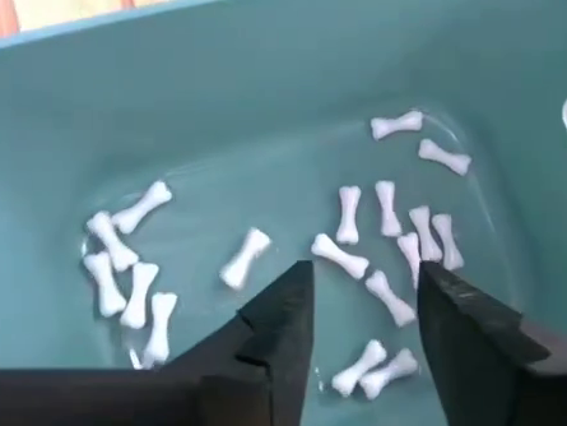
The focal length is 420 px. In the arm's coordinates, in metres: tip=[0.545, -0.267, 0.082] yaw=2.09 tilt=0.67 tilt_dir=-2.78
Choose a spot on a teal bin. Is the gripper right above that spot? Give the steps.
Teal bin: at (33, 128)
Going straight down, the gripper lands at: (339, 308)
Error right in the picture: about -0.098 m
Error up in the picture: about 0.044 m
Picture right, in the arm's axes = (cos(yaw), sin(yaw)) = (cos(2.09), sin(2.09)) = (-0.496, 0.868)
Picture up, in the arm's axes = (-sin(yaw), cos(yaw)) = (-0.868, -0.496)
Move = error right * picture right + error up * picture up = -0.098 * (-0.496, 0.868) + 0.044 * (-0.868, -0.496) = (0.010, -0.107) m
New position = tip + move = (0.545, -0.267) + (0.010, -0.107) = (0.555, -0.374) m
Distance to move = sqrt(0.010^2 + (-0.107)^2) = 0.107 m
Lined up (within 0.02 m)? 0.107 >= 0.02, so no
